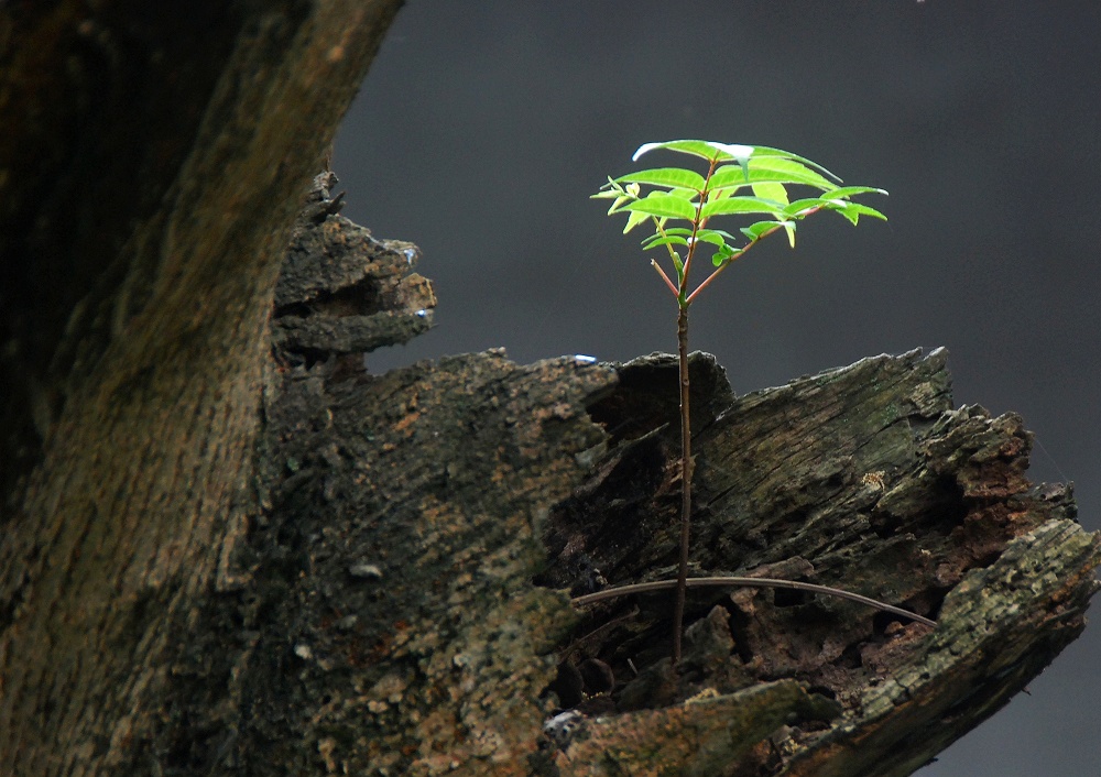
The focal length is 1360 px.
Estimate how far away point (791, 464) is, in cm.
74.3
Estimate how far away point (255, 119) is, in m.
0.450
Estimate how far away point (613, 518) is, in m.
0.727
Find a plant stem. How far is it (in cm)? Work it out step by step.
Pixel: (683, 491)
Endpoints: (676, 663), (686, 303)
Span in the image = sqrt((686 - 676)**2 + (663 - 303)**2) = 360 px
Physical span ~ 17.8 cm
Depth = focal length * physical span / span in the image = 1360 * 17.8 / 360 = 67.2 cm
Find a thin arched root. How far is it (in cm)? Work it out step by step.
Pixel: (748, 583)
Endpoints: (573, 600), (936, 623)
Span in the image = sqrt((936 - 573)**2 + (623 - 600)**2) = 364 px
Physical span ~ 17.9 cm
Depth = focal length * physical span / span in the image = 1360 * 17.9 / 364 = 66.9 cm
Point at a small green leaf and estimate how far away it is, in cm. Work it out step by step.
Pixel: (769, 174)
Endpoints: (712, 175), (834, 184)
Span in the image = sqrt((834 - 712)**2 + (184 - 175)**2) = 122 px
Physical span ~ 5.5 cm
Depth = focal length * physical span / span in the image = 1360 * 5.5 / 122 = 61.3 cm
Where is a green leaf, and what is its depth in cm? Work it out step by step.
Pixel: (699, 150)
Endpoints: (639, 148), (753, 152)
Span in the image = sqrt((753 - 639)**2 + (152 - 148)**2) = 114 px
Physical span ~ 5.2 cm
Depth = focal length * physical span / span in the image = 1360 * 5.2 / 114 = 62.0 cm
